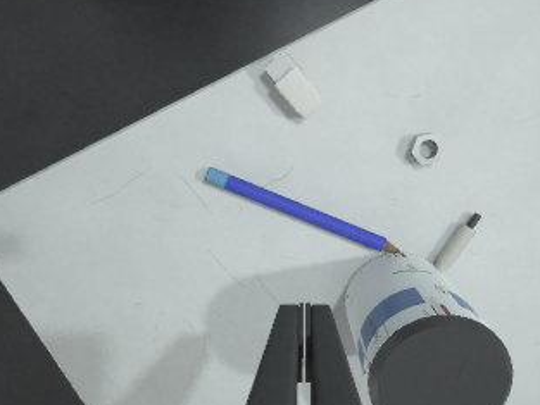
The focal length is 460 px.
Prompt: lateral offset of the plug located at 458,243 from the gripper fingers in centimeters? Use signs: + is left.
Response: -10.5

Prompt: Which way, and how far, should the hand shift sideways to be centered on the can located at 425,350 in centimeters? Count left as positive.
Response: -5.9

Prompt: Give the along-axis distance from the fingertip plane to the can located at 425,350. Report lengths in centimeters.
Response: 7.2

